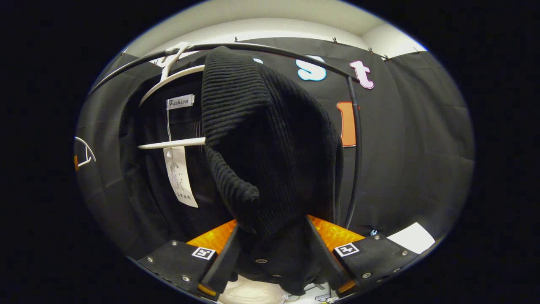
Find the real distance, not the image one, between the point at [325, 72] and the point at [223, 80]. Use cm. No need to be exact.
I'd say 99 centimetres.
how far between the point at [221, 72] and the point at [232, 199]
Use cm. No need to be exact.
roughly 10 centimetres
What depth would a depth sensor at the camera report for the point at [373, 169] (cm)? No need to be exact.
I'd estimate 76 centimetres.
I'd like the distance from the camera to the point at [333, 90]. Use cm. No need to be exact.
The depth is 74 centimetres.
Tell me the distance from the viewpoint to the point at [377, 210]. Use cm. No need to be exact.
That's 78 centimetres.
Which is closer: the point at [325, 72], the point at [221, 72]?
The point at [221, 72], by the look of it.
